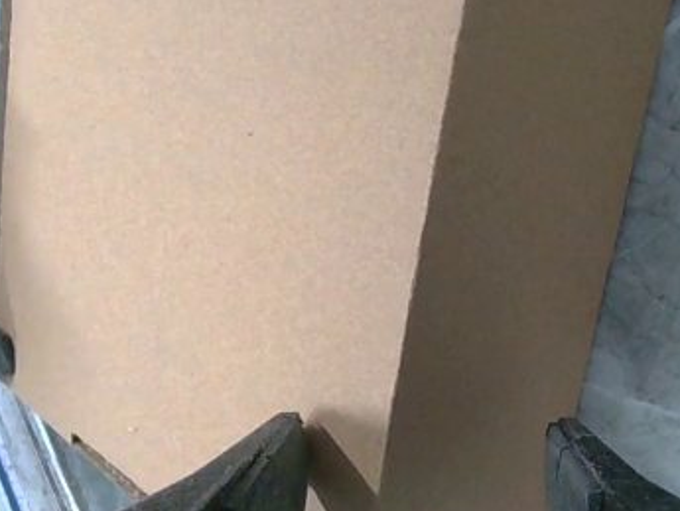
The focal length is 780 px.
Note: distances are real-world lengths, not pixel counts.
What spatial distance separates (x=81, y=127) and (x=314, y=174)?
3.83 inches

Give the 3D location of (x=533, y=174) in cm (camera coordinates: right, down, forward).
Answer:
(3.5, -1.5, 14.0)

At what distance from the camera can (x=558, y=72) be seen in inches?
5.43

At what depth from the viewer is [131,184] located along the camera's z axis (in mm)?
200

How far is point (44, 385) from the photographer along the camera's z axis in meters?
0.240

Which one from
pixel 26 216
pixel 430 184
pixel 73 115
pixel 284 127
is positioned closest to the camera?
pixel 430 184

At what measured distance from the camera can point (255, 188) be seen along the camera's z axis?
0.161 meters

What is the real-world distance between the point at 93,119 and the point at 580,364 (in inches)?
5.42

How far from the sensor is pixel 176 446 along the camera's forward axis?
7.24 inches

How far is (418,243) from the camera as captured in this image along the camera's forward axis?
0.412 feet

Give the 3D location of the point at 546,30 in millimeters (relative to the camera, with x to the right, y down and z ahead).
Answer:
(36, -39, 134)

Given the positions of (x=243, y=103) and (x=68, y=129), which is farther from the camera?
(x=68, y=129)

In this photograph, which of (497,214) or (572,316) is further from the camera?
(572,316)

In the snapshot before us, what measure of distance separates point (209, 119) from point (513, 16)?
7.2cm

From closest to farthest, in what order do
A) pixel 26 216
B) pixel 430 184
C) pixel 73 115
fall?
pixel 430 184, pixel 73 115, pixel 26 216

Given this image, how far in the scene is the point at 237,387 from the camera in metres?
0.165

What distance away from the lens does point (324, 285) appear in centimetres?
14.4

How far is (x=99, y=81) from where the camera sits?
21.2 centimetres

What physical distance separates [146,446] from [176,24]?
0.323ft

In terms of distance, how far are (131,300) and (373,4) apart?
101mm

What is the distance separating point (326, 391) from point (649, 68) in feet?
0.306

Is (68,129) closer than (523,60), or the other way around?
(523,60)

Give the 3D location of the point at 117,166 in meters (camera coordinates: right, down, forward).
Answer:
(-0.054, -0.021, 0.205)
